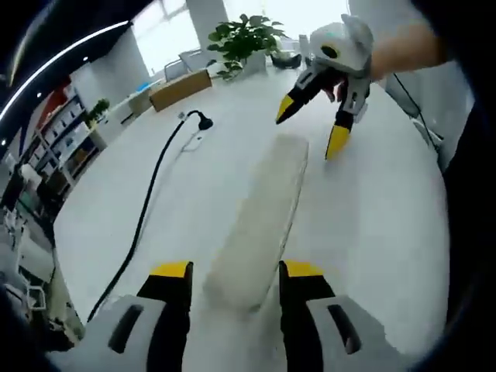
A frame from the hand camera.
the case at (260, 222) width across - 2.4 inches
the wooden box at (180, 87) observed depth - 23.9 inches
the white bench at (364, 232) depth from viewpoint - 5.8 inches
